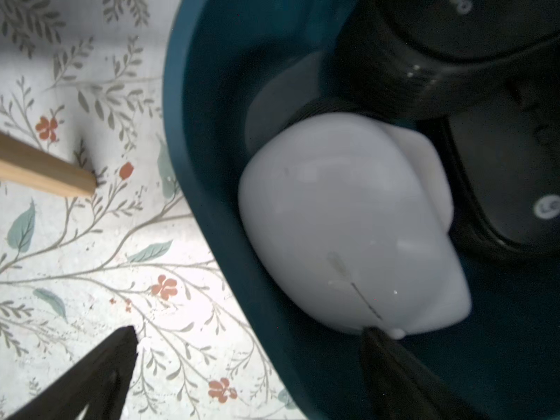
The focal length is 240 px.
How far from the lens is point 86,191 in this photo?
4.51 inches

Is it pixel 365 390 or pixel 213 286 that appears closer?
pixel 365 390

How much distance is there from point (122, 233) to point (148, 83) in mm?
80

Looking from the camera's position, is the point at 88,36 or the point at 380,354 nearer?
the point at 380,354

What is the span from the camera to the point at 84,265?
13.0 centimetres

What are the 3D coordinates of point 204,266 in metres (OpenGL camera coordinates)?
(-0.046, -0.032, -0.137)

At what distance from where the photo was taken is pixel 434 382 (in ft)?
0.236

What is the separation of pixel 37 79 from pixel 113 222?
0.081 meters

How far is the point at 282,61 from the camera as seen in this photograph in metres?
0.116

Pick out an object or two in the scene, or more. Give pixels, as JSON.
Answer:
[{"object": "white mouse", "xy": [343, 225]}, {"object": "box", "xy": [200, 153]}]

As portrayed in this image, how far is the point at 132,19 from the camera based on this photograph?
4.32 inches

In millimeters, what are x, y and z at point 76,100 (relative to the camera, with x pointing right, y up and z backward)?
(-111, 55, -114)

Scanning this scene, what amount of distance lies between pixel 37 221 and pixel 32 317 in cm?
6.1

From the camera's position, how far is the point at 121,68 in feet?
0.371

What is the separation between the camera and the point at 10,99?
4.32 inches

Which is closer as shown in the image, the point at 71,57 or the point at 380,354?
the point at 380,354

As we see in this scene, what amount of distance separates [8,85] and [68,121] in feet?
0.118

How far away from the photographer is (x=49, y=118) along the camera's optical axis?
11.4 cm
